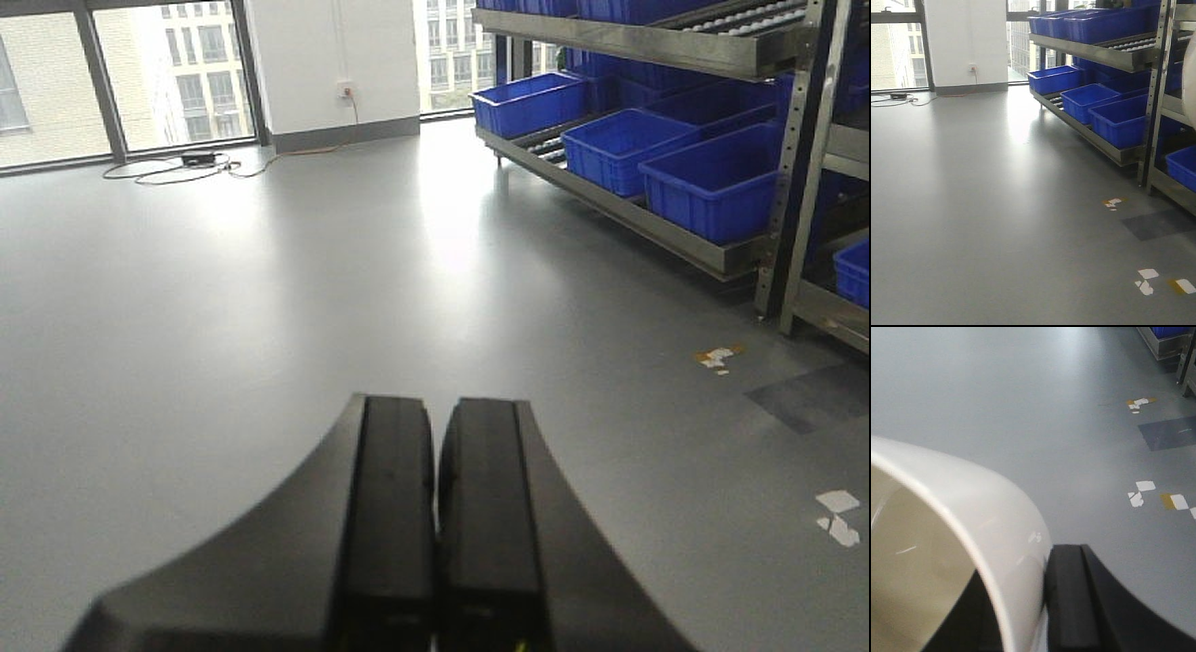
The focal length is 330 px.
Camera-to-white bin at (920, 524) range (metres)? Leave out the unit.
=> 0.2
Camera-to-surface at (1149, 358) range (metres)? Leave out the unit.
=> 1.9
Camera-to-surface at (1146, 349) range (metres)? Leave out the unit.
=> 1.9
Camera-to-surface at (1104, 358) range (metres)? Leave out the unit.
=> 1.9
